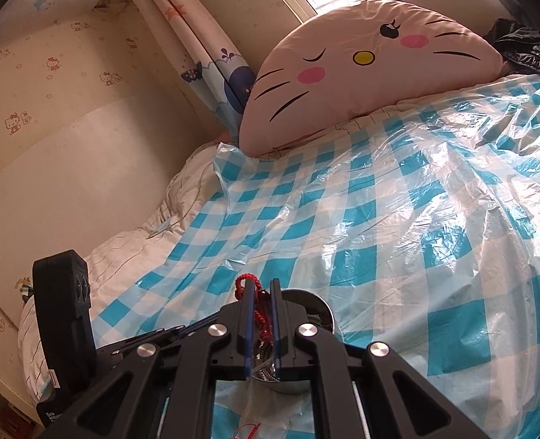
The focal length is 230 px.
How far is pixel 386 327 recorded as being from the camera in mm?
174

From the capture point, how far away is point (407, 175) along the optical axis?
34.0 cm

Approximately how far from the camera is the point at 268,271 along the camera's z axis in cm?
32.6

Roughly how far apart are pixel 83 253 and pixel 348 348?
0.844 metres

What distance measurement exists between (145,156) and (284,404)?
100.9 centimetres

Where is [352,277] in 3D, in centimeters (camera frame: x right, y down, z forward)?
(9.5, 6.5, 24.4)

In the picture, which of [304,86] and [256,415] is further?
[304,86]

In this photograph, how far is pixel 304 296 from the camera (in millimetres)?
215

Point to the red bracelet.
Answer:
[241,283]

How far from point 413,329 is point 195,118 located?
1.328 m

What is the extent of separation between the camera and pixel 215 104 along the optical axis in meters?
0.861

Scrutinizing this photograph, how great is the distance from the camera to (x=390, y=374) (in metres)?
0.051

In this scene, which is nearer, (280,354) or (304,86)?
(280,354)

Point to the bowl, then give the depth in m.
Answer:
(310, 301), 0.211 m

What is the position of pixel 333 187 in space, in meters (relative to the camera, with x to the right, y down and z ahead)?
(0.133, -0.067, 0.463)

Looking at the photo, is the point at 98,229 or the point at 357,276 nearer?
the point at 357,276

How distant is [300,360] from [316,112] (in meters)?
0.788

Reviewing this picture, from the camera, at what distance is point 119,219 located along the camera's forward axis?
2.363ft

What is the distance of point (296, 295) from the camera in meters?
0.221
